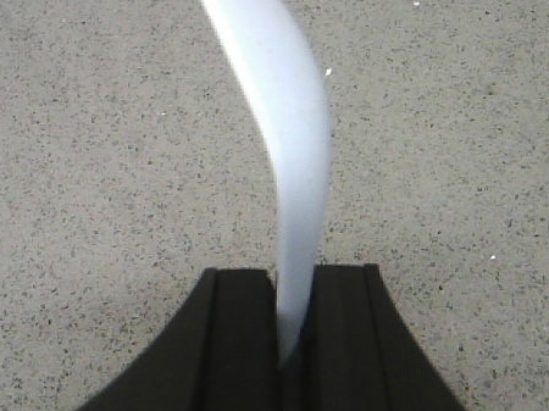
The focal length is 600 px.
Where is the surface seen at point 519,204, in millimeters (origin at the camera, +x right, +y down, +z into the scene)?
(147, -1, 363)

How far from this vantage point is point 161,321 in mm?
348

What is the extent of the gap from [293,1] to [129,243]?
0.682 feet

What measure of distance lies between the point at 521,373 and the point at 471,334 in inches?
1.21

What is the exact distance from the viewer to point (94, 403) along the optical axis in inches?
3.07

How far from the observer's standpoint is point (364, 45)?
412mm

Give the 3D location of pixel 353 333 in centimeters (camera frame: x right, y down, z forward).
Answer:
(1.2, 1.9, 9.3)

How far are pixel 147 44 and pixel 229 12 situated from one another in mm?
334

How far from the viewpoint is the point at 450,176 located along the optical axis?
1.220 ft

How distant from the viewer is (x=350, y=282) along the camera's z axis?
0.349 ft

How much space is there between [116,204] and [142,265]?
0.143 feet

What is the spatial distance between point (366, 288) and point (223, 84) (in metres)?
0.32

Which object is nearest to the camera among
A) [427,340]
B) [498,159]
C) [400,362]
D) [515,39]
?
[400,362]

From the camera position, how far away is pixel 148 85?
0.41 m

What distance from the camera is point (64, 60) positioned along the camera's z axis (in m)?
0.42

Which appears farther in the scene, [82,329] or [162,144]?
[162,144]

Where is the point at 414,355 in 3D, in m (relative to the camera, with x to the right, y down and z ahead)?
(0.020, 0.022, 0.089)

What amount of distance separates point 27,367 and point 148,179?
0.12 m

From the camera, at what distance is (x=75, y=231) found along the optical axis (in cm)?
37.0

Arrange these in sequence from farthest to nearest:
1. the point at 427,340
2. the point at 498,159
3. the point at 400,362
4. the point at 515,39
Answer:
the point at 515,39 → the point at 498,159 → the point at 427,340 → the point at 400,362

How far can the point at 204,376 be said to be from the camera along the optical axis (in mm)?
84

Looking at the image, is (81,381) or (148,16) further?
(148,16)

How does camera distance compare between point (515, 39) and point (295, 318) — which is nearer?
point (295, 318)
